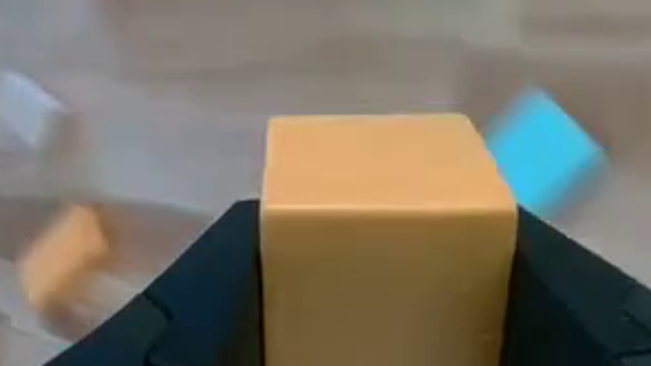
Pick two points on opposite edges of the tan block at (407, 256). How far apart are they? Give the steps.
True size ≈ 3.0 cm
Opposite edges: (263, 256), (513, 256)
Size in pixels = 513 - 263 = 250 px
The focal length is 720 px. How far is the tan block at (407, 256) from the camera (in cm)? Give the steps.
Distance = focal length * true size / size in pixels = 720 * 3.0 / 250 = 8.6 cm
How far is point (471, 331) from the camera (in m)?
0.09
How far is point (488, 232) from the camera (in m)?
0.08
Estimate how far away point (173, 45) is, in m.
0.39
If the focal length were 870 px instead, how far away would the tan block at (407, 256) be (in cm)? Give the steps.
Distance = focal length * true size / size in pixels = 870 * 3.0 / 250 = 10.4 cm
